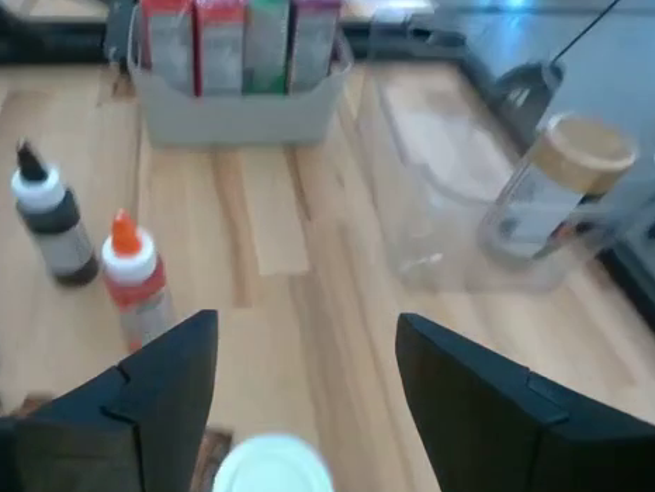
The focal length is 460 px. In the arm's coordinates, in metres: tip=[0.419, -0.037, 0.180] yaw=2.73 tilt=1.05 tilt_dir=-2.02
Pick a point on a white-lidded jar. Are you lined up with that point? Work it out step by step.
White-lidded jar: pixel (273, 470)
Going straight down, the gripper lands at: (285, 441)
Error right in the picture ~ -0.004 m
Error up in the picture ~ -0.011 m
Picture right, in the arm's axes = (cos(yaw), sin(yaw)) = (cos(2.73), sin(2.73)) = (-0.916, 0.400)
Picture up, in the arm's axes = (-sin(yaw), cos(yaw)) = (-0.400, -0.916)
Move = error right * picture right + error up * picture up = -0.004 * (-0.916, 0.400) + (-0.011) * (-0.400, -0.916) = (0.008, 0.008) m
New position = tip + move = (0.419, -0.037) + (0.008, 0.008) = (0.427, -0.029) m
Distance to move = sqrt(0.008**2 + 0.008**2) = 0.011 m
Lined up (within 0.02 m)? 0.011 < 0.02, so yes
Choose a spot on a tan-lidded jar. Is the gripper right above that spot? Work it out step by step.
Tan-lidded jar: pixel (551, 184)
Going straight down, the gripper lands at: (285, 441)
Error right in the picture ~ 0.186 m
Error up in the picture ~ 0.174 m
Picture right, in the arm's axes = (cos(yaw), sin(yaw)) = (cos(2.73), sin(2.73)) = (-0.916, 0.400)
Picture up, in the arm's axes = (-sin(yaw), cos(yaw)) = (-0.400, -0.916)
Move = error right * picture right + error up * picture up = 0.186 * (-0.916, 0.400) + 0.174 * (-0.400, -0.916) = (-0.240, -0.085) m
New position = tip + move = (0.419, -0.037) + (-0.240, -0.085) = (0.179, -0.122) m
Distance to move = sqrt((-0.240)**2 + (-0.085)**2) = 0.255 m
Lined up (within 0.02 m)? 0.255 >= 0.02, so no
